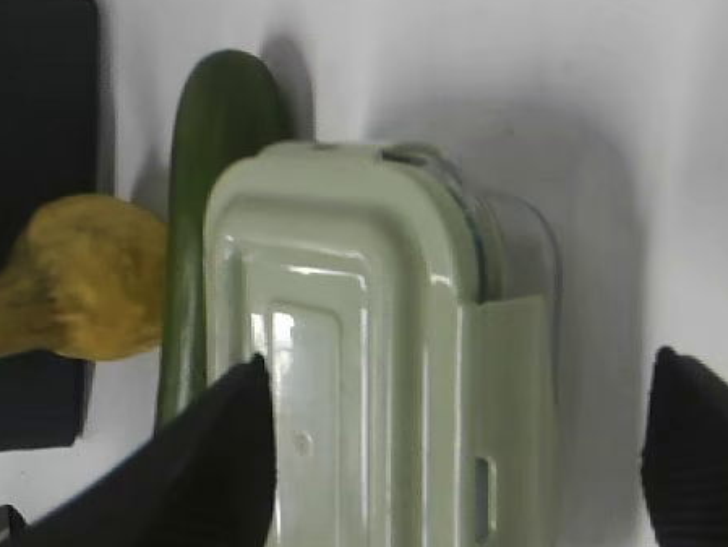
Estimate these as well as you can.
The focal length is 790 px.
**Would a gripper starting at the left edge of the image have less or more risk of hitting the pear at (x=78, y=289) than one at the right edge?
A) less
B) more**
B) more

**Reading the picture upward from its lower edge, which comes last, the cucumber at (x=232, y=111) or the pear at (x=78, y=289)?
A) the cucumber
B) the pear**
A) the cucumber

**If every pixel's x is replaced by image width minus x, does the cucumber at (x=232, y=111) then sit to the right or left of the pear at (x=78, y=289)?
A) right
B) left**
B) left

**To slide the cucumber at (x=232, y=111) away from the centre of the photo, which side of it should you push on, right or left?
A) left
B) right**
B) right

